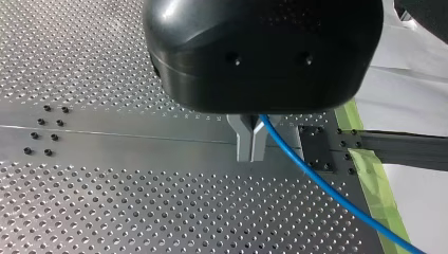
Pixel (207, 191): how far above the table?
around 0.0 cm
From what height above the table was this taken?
around 44.4 cm
